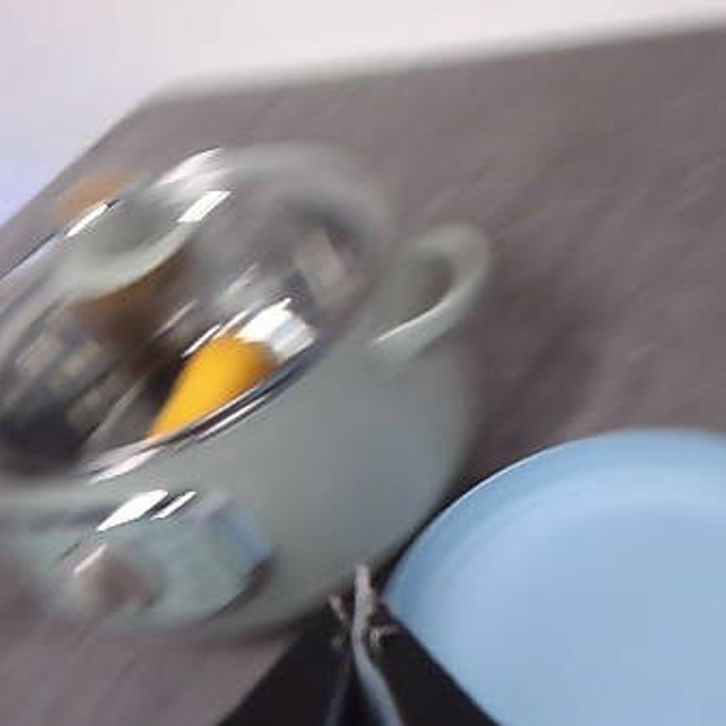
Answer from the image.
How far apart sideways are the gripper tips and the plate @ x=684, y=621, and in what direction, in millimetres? 129 mm to the right
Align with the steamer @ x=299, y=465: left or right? left
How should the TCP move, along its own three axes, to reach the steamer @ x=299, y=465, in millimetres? 22 mm to the left, then 78 mm down, then 241 mm forward
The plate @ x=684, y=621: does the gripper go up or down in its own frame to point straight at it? down
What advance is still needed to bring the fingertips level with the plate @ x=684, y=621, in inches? 8.4 in
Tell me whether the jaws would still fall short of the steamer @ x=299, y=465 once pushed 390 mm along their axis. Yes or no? no
